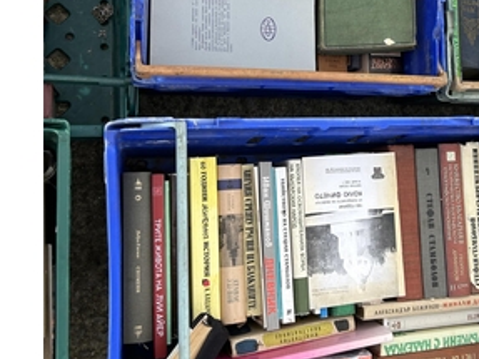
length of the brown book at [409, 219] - 20.3 cm
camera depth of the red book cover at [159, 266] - 107.7 cm
